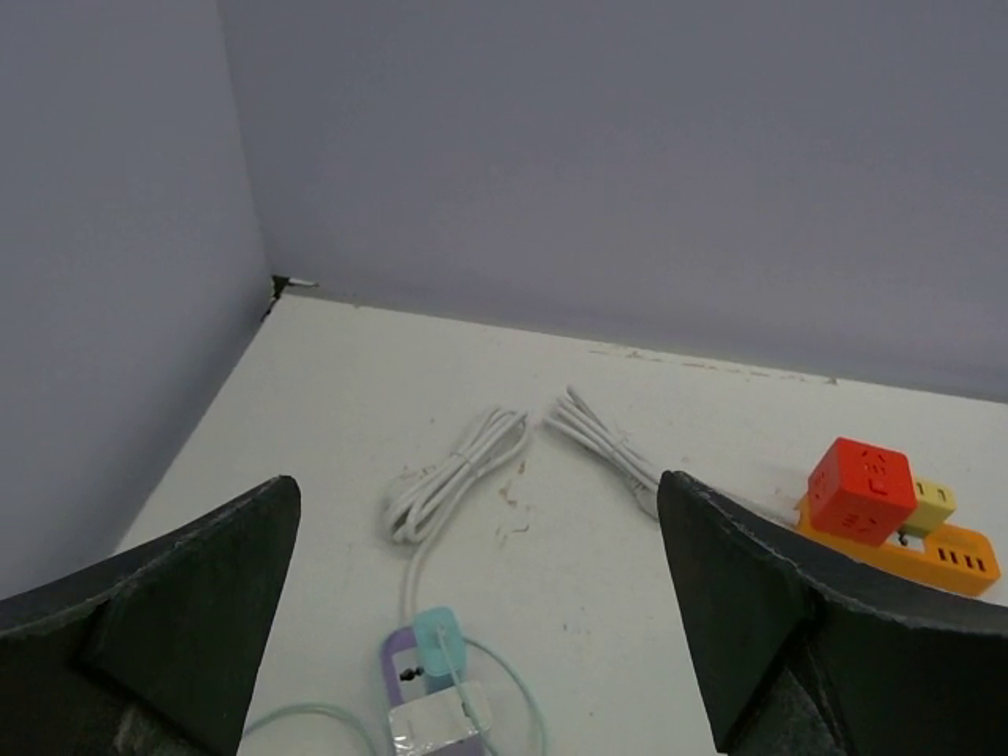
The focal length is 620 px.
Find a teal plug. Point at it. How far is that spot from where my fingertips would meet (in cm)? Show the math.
Where the fingertips would meet: pixel (480, 485), depth ≈ 14.8 cm
Teal plug: pixel (432, 644), depth ≈ 38.0 cm
Ahead = object depth - fingertip depth = 38.0 - 14.8 = 23.2 cm
Right of the fingertips ≈ -4.3 cm
Down from the fingertips ≈ 13.8 cm
Total distance = √(ahead² + right² + down²) = √(23.2² + (-4.3)² + 13.8²) = 27.3 cm
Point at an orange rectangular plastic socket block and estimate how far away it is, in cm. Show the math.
Location: (862, 496)
Edges: (850, 538), (875, 447)
Apparent size = √((875 - 850)² + (538 - 447)²) = 94 px
Physical size ≈ 7.9 cm
Depth = focal length × physical size / apparent size = 620 × 7.9 / 94 = 52.1 cm
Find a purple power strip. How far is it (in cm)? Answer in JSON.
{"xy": [400, 660], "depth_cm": 40.3}
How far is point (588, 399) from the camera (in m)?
0.648
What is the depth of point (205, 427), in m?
0.574
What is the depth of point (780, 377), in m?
0.703
